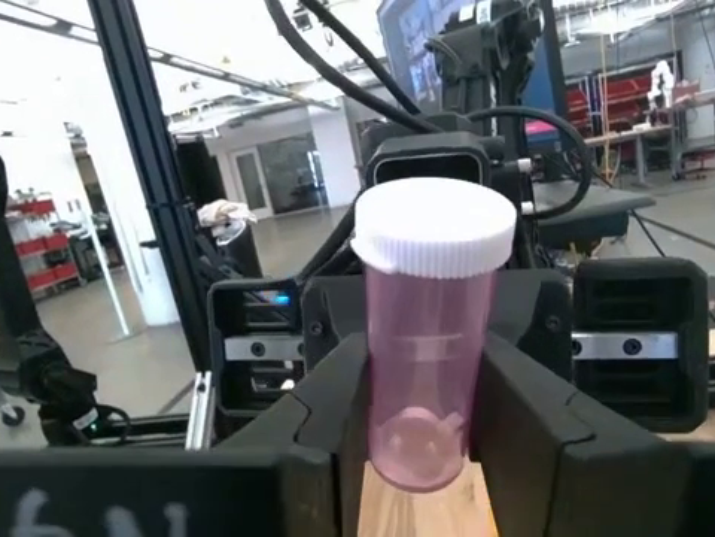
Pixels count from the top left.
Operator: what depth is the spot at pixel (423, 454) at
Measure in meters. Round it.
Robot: About 0.10 m.
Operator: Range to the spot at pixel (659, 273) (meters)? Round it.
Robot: 0.16 m or so.
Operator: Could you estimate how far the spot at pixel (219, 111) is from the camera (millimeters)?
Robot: Somewhere near 4905 mm.
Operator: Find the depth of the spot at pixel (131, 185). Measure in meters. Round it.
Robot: Maybe 3.98 m.
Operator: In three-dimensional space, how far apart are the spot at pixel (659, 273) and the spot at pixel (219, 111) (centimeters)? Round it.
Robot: They're about 522 cm apart.
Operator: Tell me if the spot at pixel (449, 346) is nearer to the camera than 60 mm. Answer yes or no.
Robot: no
